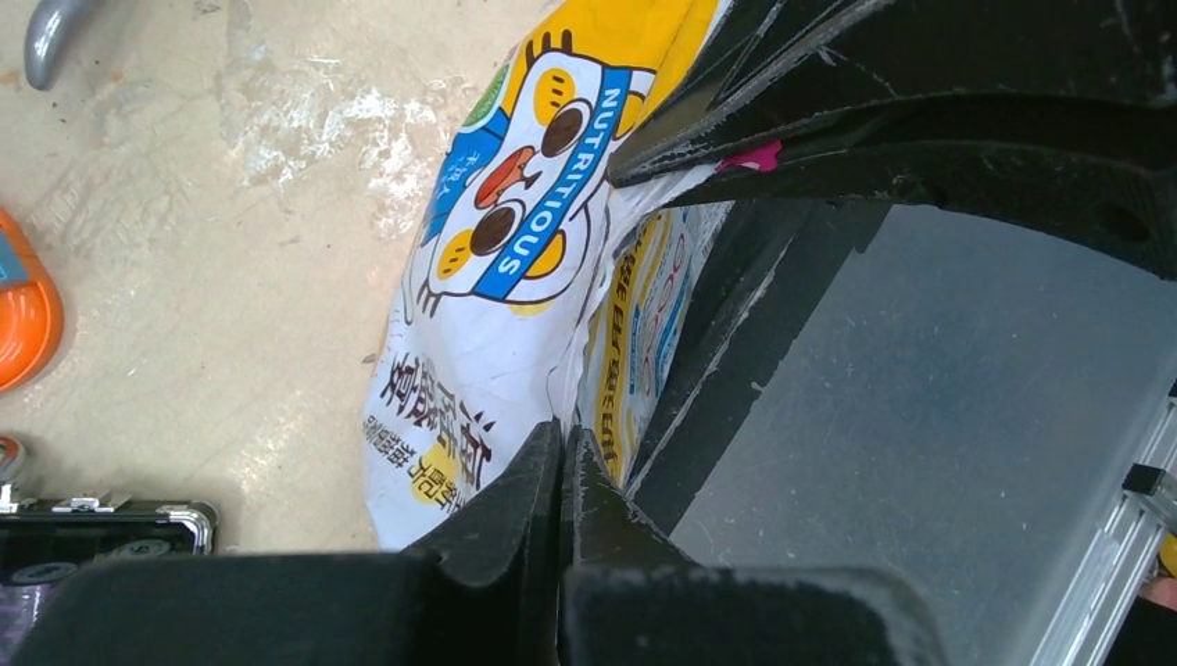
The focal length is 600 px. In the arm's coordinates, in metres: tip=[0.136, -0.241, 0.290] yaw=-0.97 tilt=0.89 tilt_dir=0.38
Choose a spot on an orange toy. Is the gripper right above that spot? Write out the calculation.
Orange toy: at (31, 301)
Spot straight below the gripper: (476, 381)
Error right in the image ~ -0.249 m
Error up in the image ~ 0.046 m
Image right, in the arm's axes = (cos(yaw), sin(yaw)) = (cos(-0.97), sin(-0.97)) = (0.565, -0.825)
Image up, in the arm's axes = (-sin(yaw), cos(yaw)) = (0.825, 0.565)
Move = error right * image right + error up * image up = -0.249 * (0.565, -0.825) + 0.046 * (0.825, 0.565) = (-0.103, 0.231) m
Goal = tip + move = (0.136, -0.241) + (-0.103, 0.231) = (0.033, -0.010) m
Distance to move = sqrt((-0.103)**2 + 0.231**2) = 0.253 m
Lined up (within 0.02 m)? 0.253 >= 0.02, so no
